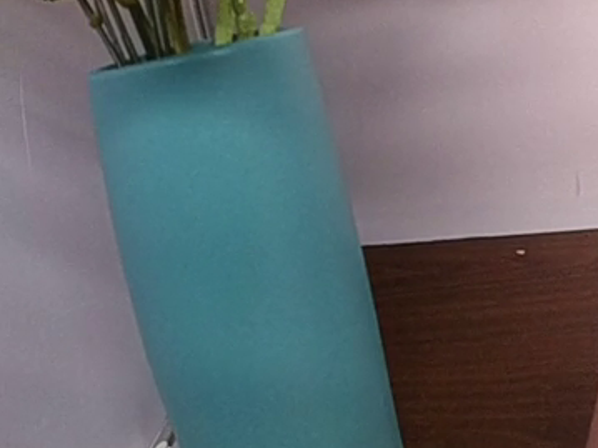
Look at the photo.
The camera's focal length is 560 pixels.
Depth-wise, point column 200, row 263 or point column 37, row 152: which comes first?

point column 200, row 263

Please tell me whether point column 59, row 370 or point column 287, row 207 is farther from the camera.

point column 59, row 370

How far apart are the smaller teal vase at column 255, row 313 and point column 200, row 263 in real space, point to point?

around 0.9 in

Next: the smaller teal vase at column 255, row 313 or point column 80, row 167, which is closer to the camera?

the smaller teal vase at column 255, row 313

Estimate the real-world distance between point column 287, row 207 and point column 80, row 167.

around 8.5 in

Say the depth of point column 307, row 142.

around 6.4 in

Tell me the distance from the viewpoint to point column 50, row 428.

around 10.8 in

